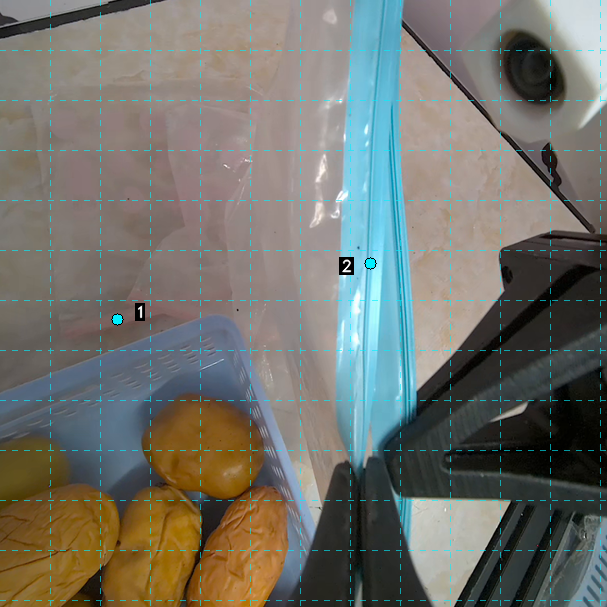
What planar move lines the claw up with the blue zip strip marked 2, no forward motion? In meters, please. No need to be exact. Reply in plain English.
0.00 metres to the right and 0.06 metres up, then it's aligned.
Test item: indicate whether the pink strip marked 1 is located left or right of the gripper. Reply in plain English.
I'd say left.
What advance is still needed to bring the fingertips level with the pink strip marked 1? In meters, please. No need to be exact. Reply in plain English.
I'd say 0.19 metres.
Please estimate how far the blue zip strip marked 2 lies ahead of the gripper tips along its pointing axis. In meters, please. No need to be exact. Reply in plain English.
Around 0.01 metres forward.
